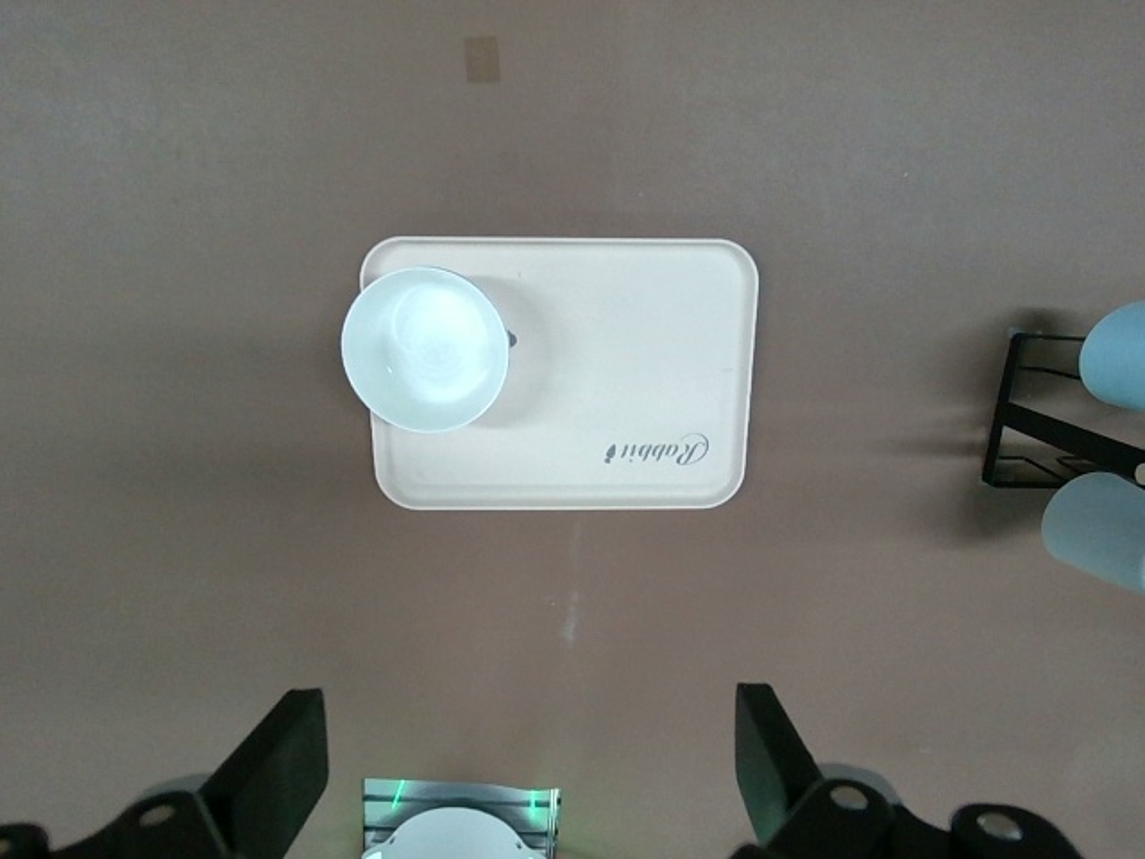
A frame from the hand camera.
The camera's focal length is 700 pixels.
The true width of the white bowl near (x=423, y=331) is 0.118 meters.
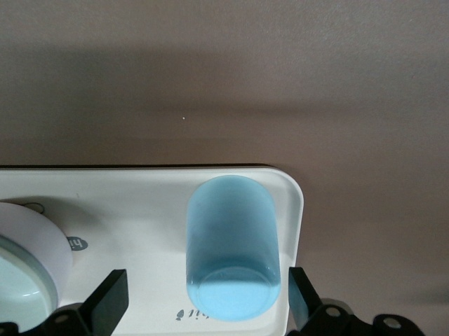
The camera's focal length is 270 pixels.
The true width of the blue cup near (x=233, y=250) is 0.059 meters.
